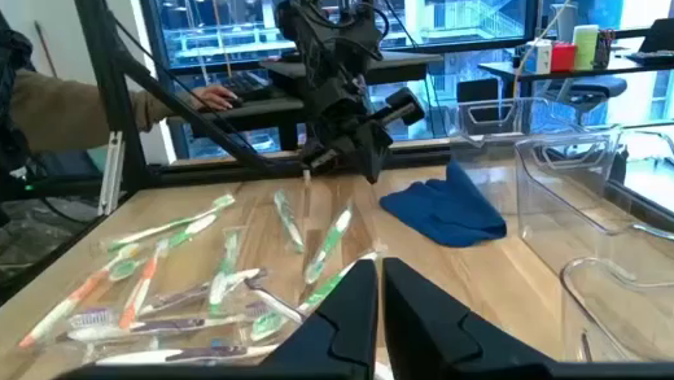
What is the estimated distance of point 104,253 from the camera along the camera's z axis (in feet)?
1.72

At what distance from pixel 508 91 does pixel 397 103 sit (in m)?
2.47

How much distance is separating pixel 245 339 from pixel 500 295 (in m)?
0.23

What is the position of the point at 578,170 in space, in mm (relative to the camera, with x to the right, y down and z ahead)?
(300, -24, 514)

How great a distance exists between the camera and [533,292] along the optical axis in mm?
378

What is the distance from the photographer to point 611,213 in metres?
0.51

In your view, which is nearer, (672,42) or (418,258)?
(418,258)

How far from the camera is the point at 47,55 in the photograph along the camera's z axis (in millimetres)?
2924

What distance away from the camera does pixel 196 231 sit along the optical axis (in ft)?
1.82

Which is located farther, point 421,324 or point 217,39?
point 217,39

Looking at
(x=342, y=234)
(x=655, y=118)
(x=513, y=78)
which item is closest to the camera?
(x=342, y=234)

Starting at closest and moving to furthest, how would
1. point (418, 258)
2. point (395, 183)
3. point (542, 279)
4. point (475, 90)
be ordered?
1. point (542, 279)
2. point (418, 258)
3. point (395, 183)
4. point (475, 90)

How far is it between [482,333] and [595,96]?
398.1cm

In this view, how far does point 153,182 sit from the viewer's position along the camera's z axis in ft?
2.46

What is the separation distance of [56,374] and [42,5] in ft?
10.89

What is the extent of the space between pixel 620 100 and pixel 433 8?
1.98 m

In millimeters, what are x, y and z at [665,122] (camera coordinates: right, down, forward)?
(3099, -636, 3889)

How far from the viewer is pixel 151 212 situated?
647 millimetres

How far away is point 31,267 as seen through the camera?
499 mm

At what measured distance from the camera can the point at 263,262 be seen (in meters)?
0.47

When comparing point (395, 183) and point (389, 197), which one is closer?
point (389, 197)

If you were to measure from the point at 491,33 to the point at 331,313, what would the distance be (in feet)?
13.15

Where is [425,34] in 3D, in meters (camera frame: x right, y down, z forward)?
(0.760, -1.329, 3.610)
